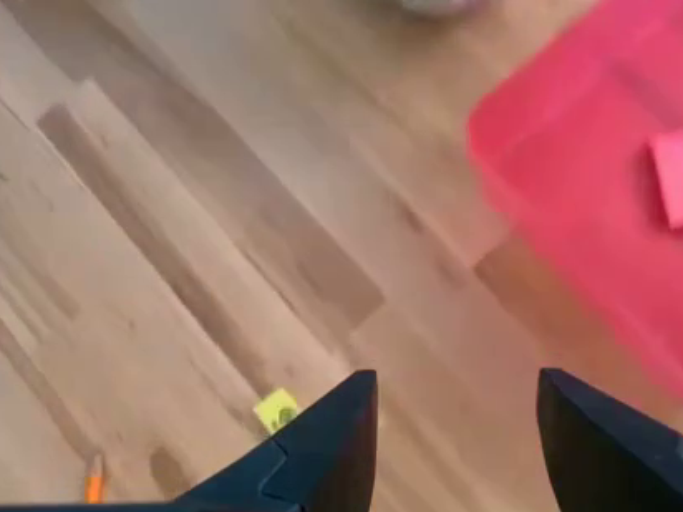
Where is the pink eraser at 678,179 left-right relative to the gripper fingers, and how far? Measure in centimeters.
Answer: Maybe 13.3 centimeters to the right.
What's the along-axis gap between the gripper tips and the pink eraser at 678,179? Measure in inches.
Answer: About 7.7 inches along the axis.
